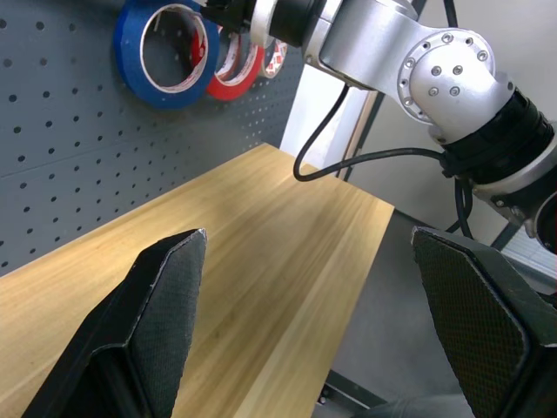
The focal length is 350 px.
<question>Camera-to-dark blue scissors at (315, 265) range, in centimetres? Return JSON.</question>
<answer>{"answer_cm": null}</answer>
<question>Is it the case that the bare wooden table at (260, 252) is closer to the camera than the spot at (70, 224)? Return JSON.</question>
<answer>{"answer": false}</answer>
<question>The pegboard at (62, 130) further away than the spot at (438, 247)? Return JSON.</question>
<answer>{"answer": true}</answer>
